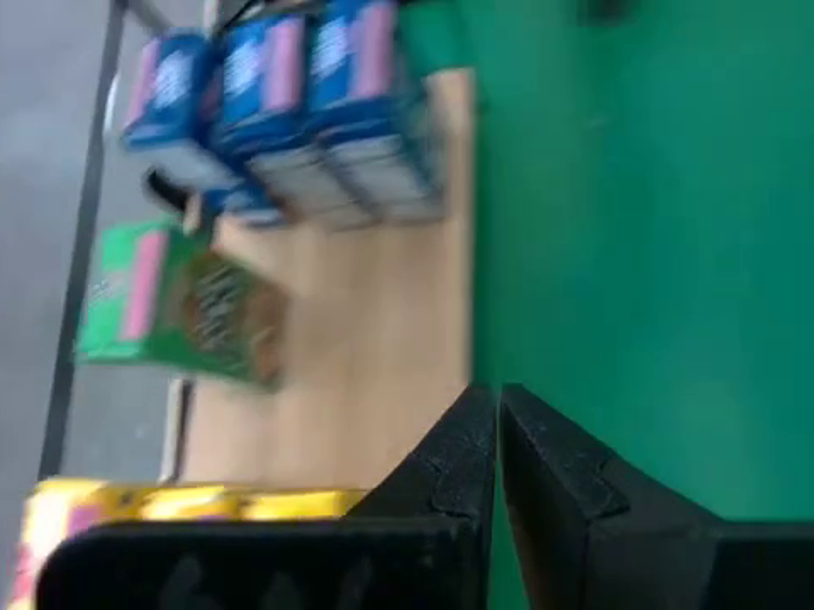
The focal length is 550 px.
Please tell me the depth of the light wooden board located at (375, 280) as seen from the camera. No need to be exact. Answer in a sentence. The light wooden board located at (375, 280) appears at a camera distance of 0.37 metres.
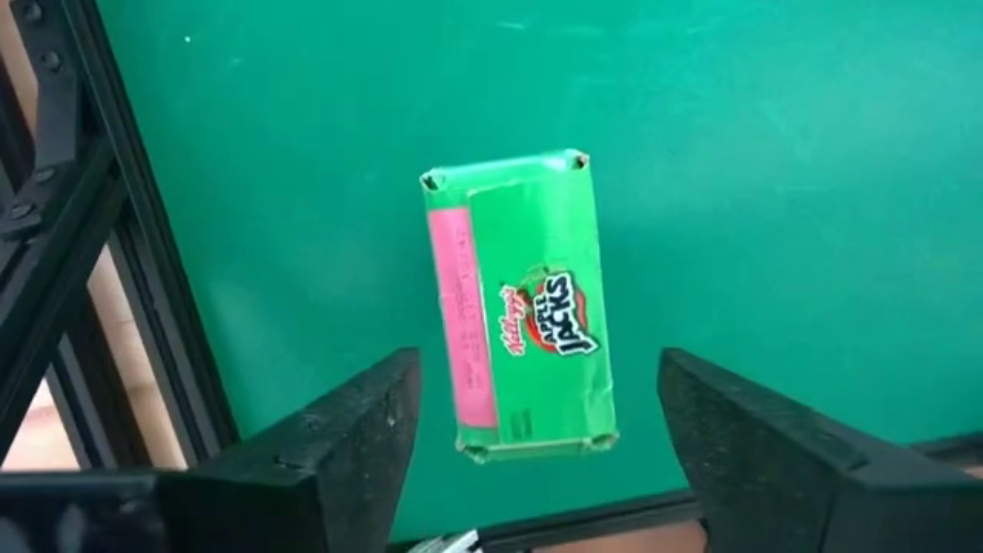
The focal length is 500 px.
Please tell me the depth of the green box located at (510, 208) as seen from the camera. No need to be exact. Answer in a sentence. The green box located at (510, 208) appears at a camera distance of 0.12 metres.
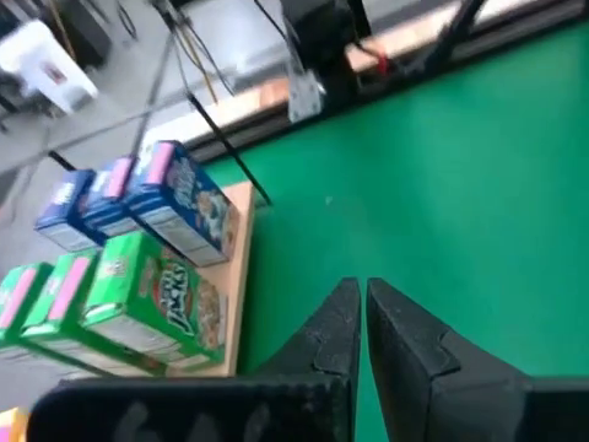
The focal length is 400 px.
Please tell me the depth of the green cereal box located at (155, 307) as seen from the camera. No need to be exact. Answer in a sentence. The green cereal box located at (155, 307) appears at a camera distance of 0.30 metres.
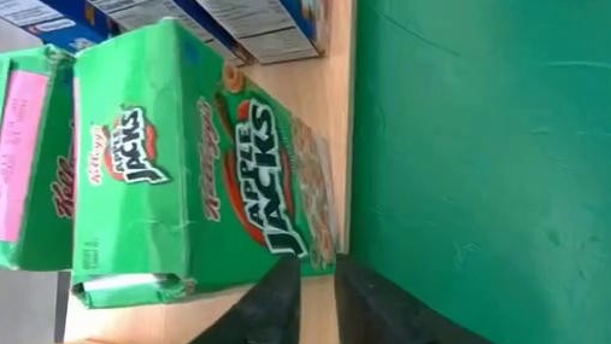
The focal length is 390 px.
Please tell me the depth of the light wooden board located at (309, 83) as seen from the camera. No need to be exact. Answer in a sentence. The light wooden board located at (309, 83) appears at a camera distance of 0.22 metres.
